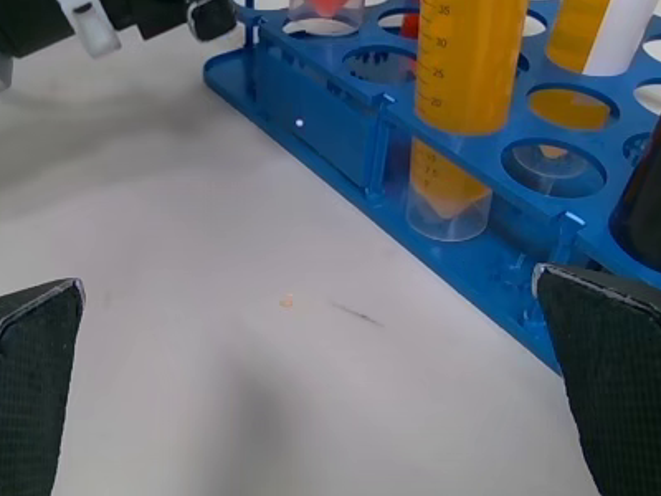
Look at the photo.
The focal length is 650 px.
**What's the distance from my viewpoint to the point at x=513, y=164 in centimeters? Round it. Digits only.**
20

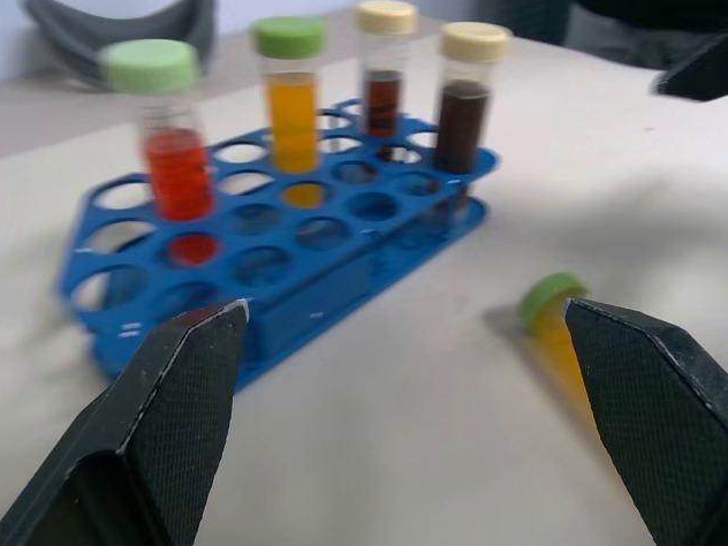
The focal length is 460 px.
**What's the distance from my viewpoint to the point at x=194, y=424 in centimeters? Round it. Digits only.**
7

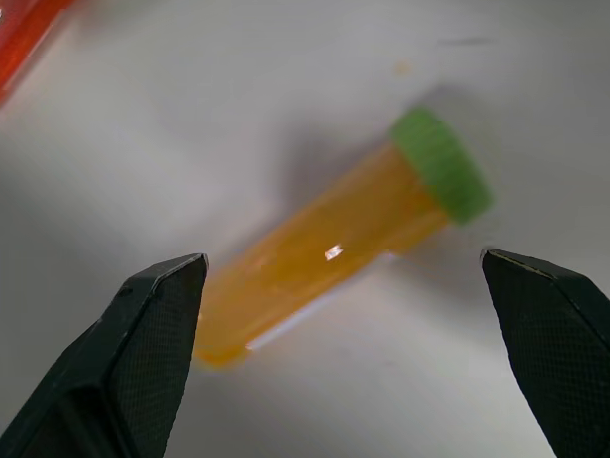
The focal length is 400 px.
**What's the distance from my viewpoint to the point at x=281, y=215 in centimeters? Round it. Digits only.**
14

